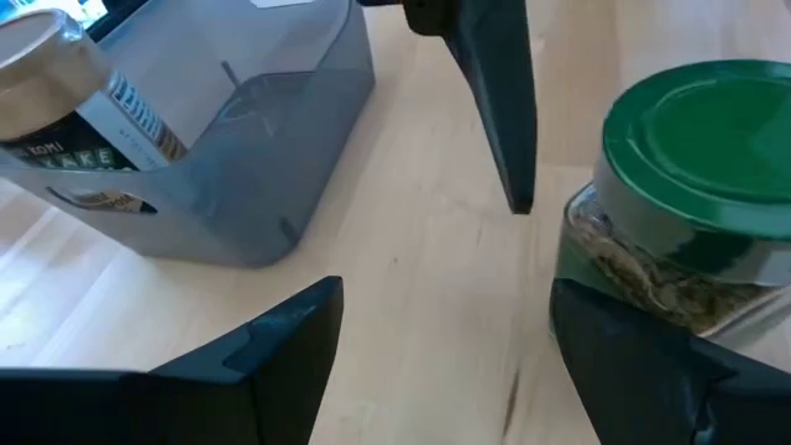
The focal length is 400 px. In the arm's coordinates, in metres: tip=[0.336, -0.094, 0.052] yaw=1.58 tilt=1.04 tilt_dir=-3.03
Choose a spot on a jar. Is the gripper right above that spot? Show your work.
Jar: pixel (676, 235)
Spot straight below the gripper: (453, 376)
Error right in the image ≈ 0.049 m
Error up in the image ≈ -0.007 m, ignoring height (the point only appears above the landing spot because of the viewpoint)
Image right, in the arm's axes = (cos(yaw), sin(yaw)) = (cos(1.58), sin(1.58)) = (-0.009, 1.000)
Image up, in the arm's axes = (-sin(yaw), cos(yaw)) = (-1.000, -0.009)
Move = error right × image right + error up × image up = 0.049 × (-0.009, 1.000) + (-0.007) × (-1.000, -0.009) = (0.007, 0.049) m
New position = tip + move = (0.336, -0.094) + (0.007, 0.049) = (0.343, -0.045) m
Distance to move = √(0.007² + 0.049²) = 0.049 m
Lined up (within 0.02 m)? 0.049 ≥ 0.02, so no
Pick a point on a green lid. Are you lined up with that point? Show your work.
Green lid: pixel (698, 122)
Spot straight below the gripper: (453, 376)
Error right in the image ≈ 0.060 m
Error up in the image ≈ 0.014 m
Image right, in the arm's axes = (cos(yaw), sin(yaw)) = (cos(1.58), sin(1.58)) = (-0.009, 1.000)
Image up, in the arm's axes = (-sin(yaw), cos(yaw)) = (-1.000, -0.009)
Move = error right × image right + error up × image up = 0.060 × (-0.009, 1.000) + 0.014 × (-1.000, -0.009) = (-0.015, 0.060) m
New position = tip + move = (0.336, -0.094) + (-0.015, 0.060) = (0.321, -0.034) m
Distance to move = √((-0.015)² + 0.060²) = 0.062 m
Lined up (within 0.02 m)? 0.062 ≥ 0.02, so no
